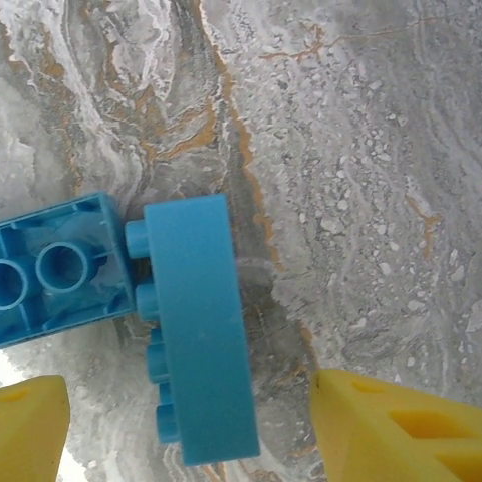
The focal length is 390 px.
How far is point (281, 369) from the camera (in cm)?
12.5
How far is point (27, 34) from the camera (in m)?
0.117
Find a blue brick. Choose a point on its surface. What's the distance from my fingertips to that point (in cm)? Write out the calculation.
Where the fingertips would meet: at (189, 389), depth ≈ 9.3 cm
Blue brick: at (199, 336), depth ≈ 9.2 cm
Forward = object depth - fingertip depth = 9.2 - 9.3 = -0.1 cm
Right of the fingertips ≈ 0.2 cm
Down from the fingertips ≈ -1.3 cm
Straight-line distance = sqrt(forward^2 + right^2 + down^2) = sqrt((-0.1)^2 + 0.2^2 + (-1.3)^2) = 1.3 cm
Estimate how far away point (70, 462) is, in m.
0.124
